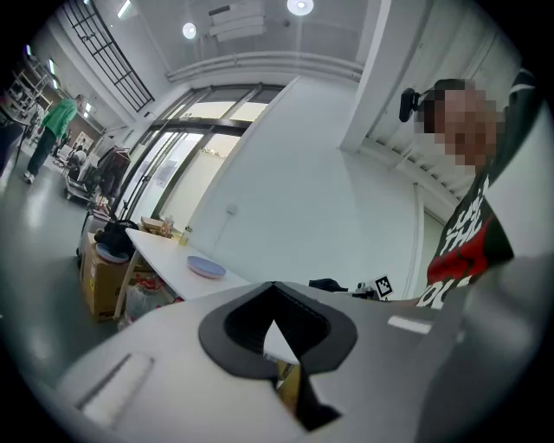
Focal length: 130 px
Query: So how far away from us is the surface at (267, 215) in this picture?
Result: Its depth is about 119.1cm.
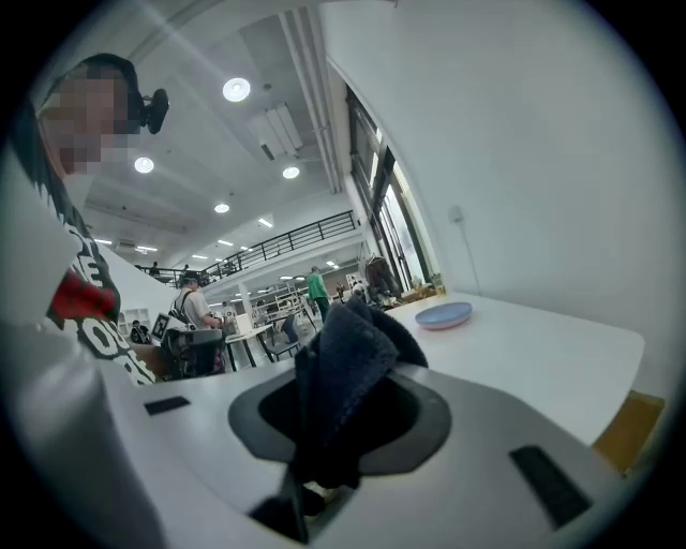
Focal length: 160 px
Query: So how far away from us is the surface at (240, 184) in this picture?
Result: Its depth is about 387.3cm.
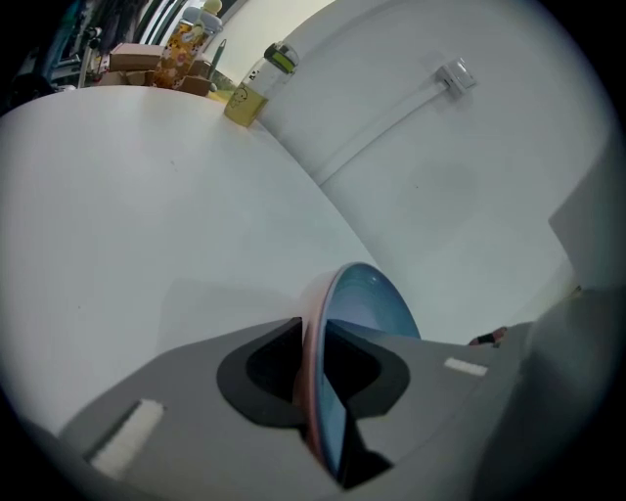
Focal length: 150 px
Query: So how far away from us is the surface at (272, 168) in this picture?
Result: Its depth is about 22.9cm.
